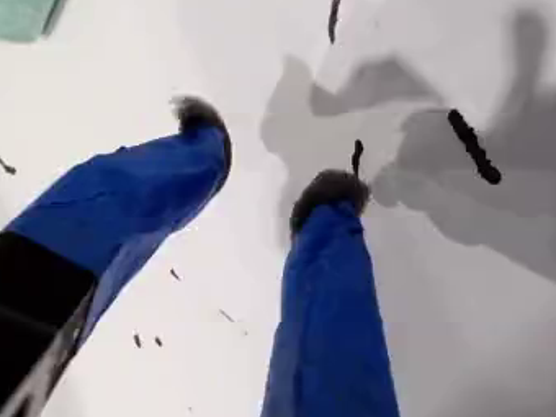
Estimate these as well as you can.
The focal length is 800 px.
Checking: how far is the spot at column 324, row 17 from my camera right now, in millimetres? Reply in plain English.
From the viewpoint of this photo, the spot at column 324, row 17 is 177mm away.
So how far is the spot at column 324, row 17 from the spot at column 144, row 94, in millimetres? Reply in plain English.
The spot at column 324, row 17 and the spot at column 144, row 94 are 62mm apart.
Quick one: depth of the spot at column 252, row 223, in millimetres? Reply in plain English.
Relative to the camera, the spot at column 252, row 223 sits at a depth of 201mm.
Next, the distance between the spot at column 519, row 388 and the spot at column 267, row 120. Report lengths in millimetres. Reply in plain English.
The spot at column 267, row 120 lies at a distance from the spot at column 519, row 388 of about 83mm.
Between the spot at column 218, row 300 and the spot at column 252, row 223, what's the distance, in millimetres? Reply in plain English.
A string stretched from the spot at column 218, row 300 to the spot at column 252, row 223 would measure 27mm.
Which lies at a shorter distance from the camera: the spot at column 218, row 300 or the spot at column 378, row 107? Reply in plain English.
In the comparison between the spot at column 218, row 300 and the spot at column 378, row 107, the closer to the camera is the spot at column 378, row 107.
